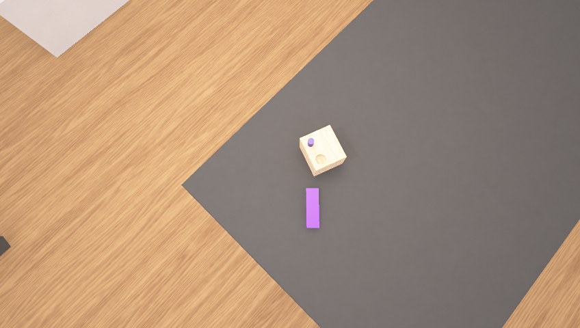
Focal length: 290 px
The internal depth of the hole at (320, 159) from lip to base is 0.8 centimetres.
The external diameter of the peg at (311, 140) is 1.2 centimetres.
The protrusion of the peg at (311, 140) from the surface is 1.8 centimetres.
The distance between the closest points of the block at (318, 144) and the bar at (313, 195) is 2.5 centimetres.
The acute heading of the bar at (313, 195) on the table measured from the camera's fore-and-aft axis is 4°.
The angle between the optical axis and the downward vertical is 14°.
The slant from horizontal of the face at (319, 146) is 0°.
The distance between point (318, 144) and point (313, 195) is 10.1 centimetres.
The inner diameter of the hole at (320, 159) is 2.0 centimetres.
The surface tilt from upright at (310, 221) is 90°.
